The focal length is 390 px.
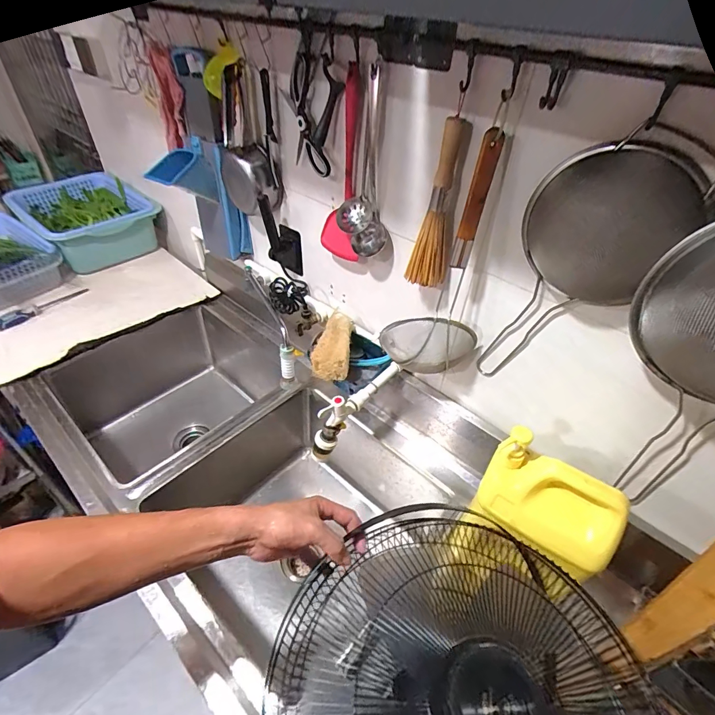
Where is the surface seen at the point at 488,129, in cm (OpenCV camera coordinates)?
(17.4, -30.2, 51.8)

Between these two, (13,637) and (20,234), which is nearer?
(13,637)

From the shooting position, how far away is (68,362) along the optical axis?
1.028 metres

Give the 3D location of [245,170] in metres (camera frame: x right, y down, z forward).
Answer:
(-0.253, -0.420, 0.879)

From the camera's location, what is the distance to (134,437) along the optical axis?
1201mm

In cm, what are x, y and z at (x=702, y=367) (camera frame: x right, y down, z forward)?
(38.5, 1.1, 43.6)

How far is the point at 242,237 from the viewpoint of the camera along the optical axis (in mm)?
1043

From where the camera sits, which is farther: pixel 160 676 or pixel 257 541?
pixel 160 676

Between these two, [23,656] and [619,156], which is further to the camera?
[23,656]

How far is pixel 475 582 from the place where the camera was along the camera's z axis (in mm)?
542

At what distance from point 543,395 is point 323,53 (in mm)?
678

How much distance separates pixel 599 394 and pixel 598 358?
0.063m

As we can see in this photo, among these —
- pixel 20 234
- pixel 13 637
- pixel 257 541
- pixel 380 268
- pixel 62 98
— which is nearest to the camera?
pixel 257 541

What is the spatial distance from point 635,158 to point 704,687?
2.058ft

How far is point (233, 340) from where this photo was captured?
4.356ft

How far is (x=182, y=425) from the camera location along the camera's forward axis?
1284mm

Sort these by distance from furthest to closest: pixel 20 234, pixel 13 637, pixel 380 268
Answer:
pixel 20 234 > pixel 13 637 > pixel 380 268

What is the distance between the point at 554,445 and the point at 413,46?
2.232 feet

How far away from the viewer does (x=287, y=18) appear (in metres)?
0.620

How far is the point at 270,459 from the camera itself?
115.2 centimetres

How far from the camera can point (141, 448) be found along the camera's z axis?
46.95 inches

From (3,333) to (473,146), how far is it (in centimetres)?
127.1

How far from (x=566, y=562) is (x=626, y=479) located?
212 millimetres
